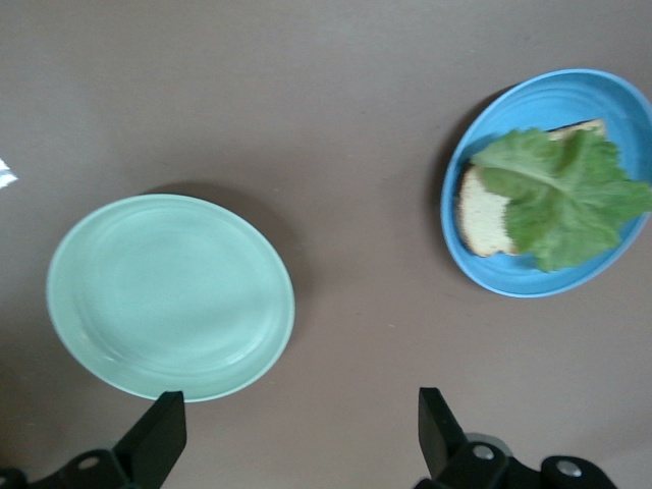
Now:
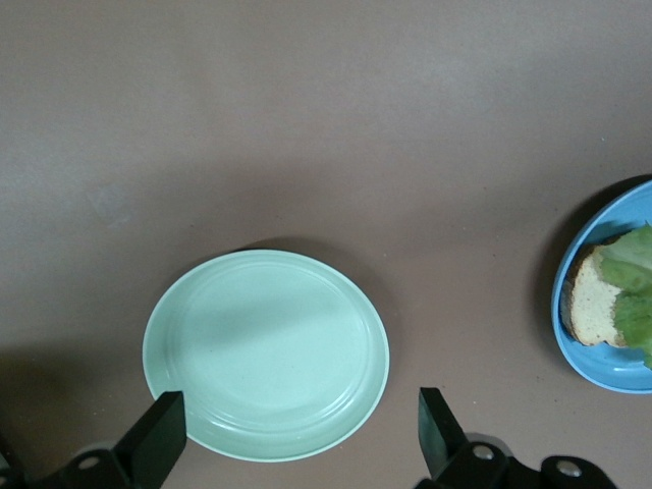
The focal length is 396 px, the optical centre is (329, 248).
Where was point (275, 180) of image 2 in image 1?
[152, 127]
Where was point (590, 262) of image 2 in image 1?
[473, 174]
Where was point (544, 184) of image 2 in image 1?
[421, 103]
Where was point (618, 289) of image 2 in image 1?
[506, 199]
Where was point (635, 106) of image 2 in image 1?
[497, 14]
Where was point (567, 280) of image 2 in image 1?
[455, 195]
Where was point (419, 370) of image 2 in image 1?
[332, 300]
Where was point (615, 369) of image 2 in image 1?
[517, 277]
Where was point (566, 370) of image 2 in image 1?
[472, 284]
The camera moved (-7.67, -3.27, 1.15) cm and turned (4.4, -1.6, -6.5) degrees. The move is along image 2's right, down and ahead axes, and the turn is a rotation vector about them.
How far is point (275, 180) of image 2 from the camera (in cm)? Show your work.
Same point in image 1: (152, 127)
Lens distortion: small
With the camera's turn undone = (152, 127) rotated by (-4.4, 1.6, 6.5) degrees = (181, 143)
Shift in x = 181 - 275 = -94 px
Pixels from centre = 181 - 329 = -148 px
Depth = (focal length * move right - pixels from centre * move ahead) / shift = (396 * (-7.67) - (-148) * 1.15) / (-94) = (-3037.32 - (-170.2)) / (-94) = -2867.12 / (-94) = 30.5 cm
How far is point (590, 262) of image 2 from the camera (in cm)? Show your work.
Same point in image 1: (473, 174)
Lens distortion: small
With the camera's turn undone = (473, 174) rotated by (-4.4, 1.6, 6.5) degrees = (490, 222)
Shift in x = 490 - 590 = -100 px
Pixels from centre = 490 - 329 = 161 px
Depth = (focal length * move right - pixels from centre * move ahead) / shift = (396 * (-7.67) - 161 * 1.15) / (-100) = (-3037.32 - 185.15) / (-100) = -3222.47 / (-100) = 32.2 cm
